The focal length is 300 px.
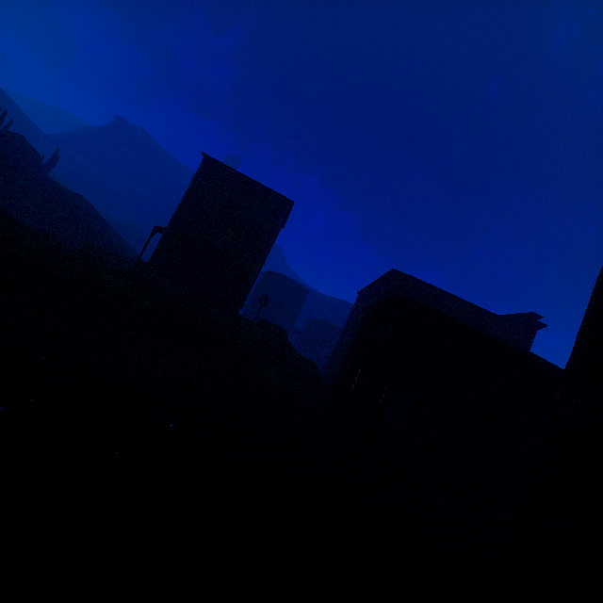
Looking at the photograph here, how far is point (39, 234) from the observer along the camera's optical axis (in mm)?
18375

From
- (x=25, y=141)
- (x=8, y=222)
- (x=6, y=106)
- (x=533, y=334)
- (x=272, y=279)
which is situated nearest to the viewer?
(x=8, y=222)

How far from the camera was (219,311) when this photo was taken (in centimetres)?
2219

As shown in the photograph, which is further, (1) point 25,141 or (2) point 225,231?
(1) point 25,141

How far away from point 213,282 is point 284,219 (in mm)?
9259

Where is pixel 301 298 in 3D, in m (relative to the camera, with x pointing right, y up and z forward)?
(0.09, 0.60, 55.28)

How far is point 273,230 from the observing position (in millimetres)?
25984

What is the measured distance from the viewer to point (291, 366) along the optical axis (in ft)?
75.4

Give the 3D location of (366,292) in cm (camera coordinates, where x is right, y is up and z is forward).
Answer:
(702, 96, 3234)

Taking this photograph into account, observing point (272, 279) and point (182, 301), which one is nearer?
point (182, 301)

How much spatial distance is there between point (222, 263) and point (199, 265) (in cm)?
293

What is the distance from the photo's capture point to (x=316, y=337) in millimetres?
57844

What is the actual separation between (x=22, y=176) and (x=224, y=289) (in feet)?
82.0

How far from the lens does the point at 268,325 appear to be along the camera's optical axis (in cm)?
2622

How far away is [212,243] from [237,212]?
11.2 ft

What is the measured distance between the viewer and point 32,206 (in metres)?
29.3

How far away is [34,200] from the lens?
98.3ft

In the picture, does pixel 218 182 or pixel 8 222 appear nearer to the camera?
pixel 8 222

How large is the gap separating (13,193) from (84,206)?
28.7 ft

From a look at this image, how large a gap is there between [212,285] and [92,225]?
828 inches

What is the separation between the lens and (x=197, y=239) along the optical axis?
81.6 feet

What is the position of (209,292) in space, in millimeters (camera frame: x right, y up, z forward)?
(-7017, 684, 23031)

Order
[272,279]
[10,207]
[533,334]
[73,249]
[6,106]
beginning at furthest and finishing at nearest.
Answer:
[6,106] → [272,279] → [10,207] → [533,334] → [73,249]
